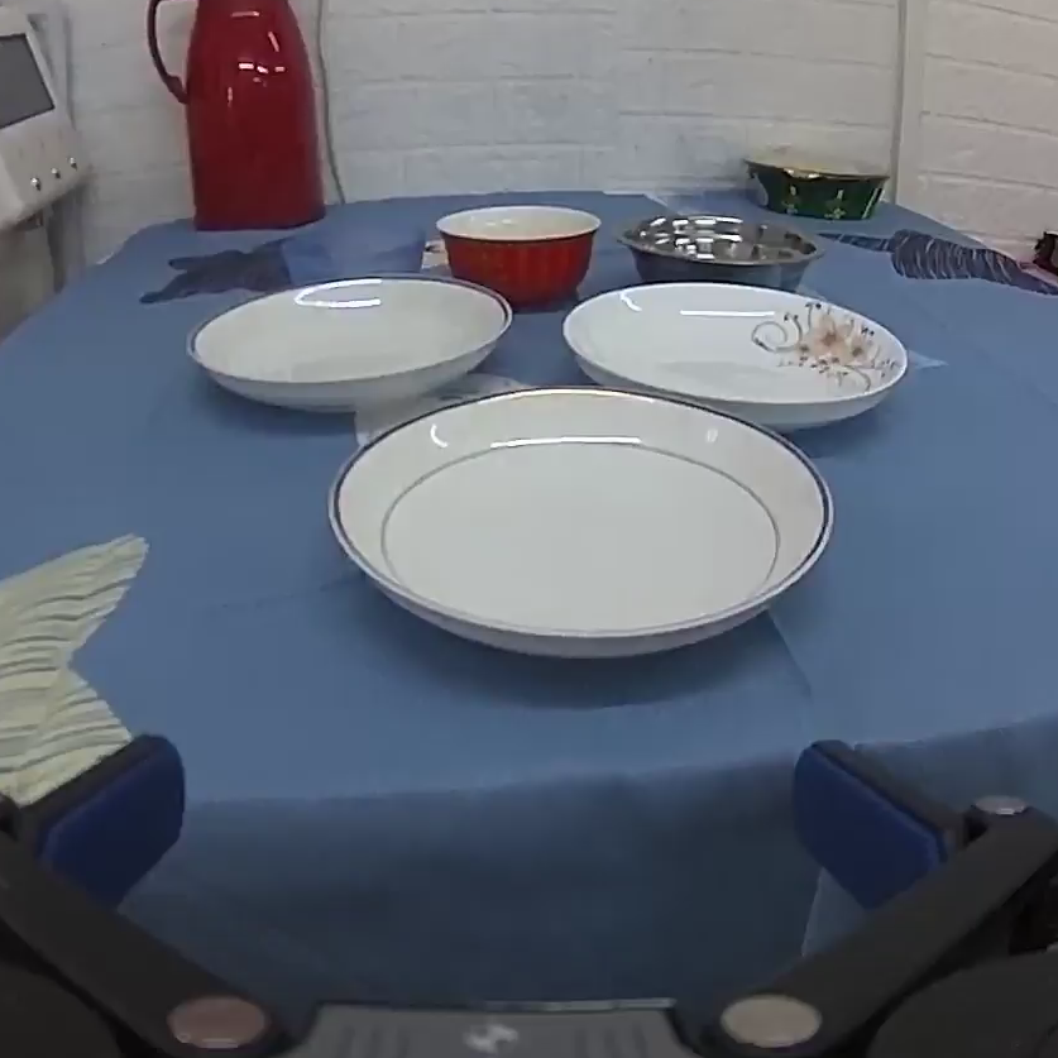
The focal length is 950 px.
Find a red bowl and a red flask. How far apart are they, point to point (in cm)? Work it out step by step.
Red bowl: pixel (530, 257), depth ≈ 57.1 cm
Red flask: pixel (249, 91), depth ≈ 82.9 cm
Offset in the image plane ≈ 36.6 cm
Depth offset = 82.9 − 57.1 = 25.8 cm
Straight-line distance = √(offset in the image plane² + depth offset²) = √(36.6² + 25.8²) = 44.8 cm
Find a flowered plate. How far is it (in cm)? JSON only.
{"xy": [775, 359], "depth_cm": 51.0}
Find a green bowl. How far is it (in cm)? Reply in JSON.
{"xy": [810, 194], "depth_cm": 88.8}
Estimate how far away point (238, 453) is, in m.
0.430
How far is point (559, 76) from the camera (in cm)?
95.5
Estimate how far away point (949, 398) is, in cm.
47.8
